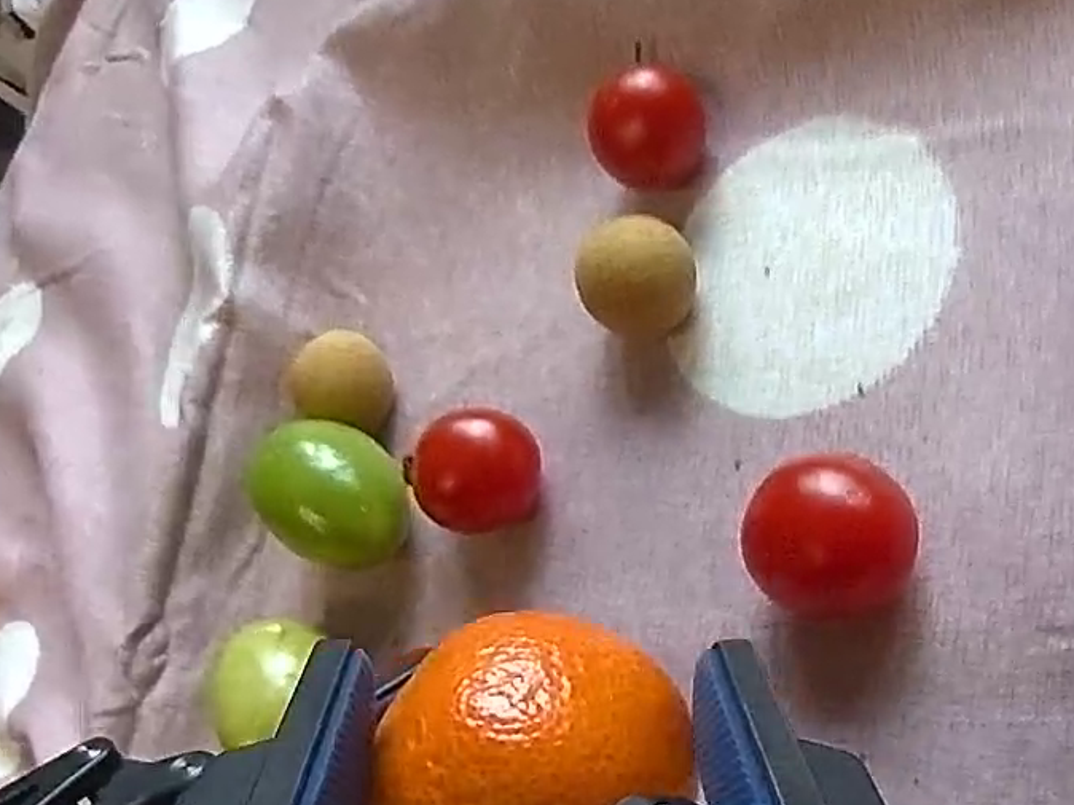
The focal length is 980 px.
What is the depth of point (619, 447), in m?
0.211
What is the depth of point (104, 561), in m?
0.267
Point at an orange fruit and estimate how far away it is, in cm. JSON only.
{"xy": [526, 721], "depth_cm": 11.0}
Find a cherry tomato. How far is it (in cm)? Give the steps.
Location: (827, 528)
Edges: (830, 455), (830, 616)
Span in pixels = 616 - 455 = 161 px
Physical span ≈ 2.6 cm
Depth = focal length * physical span / span in pixels = 980 * 2.6 / 161 = 15.8 cm
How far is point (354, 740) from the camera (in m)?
0.106
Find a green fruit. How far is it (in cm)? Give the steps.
Location: (322, 483)
Edges: (311, 561), (344, 426)
Span in pixels = sqrt((344 - 311)^2 + (561 - 426)^2) = 139 px
Physical span ≈ 3.2 cm
Depth = focal length * physical span / span in pixels = 980 * 3.2 / 139 = 22.6 cm
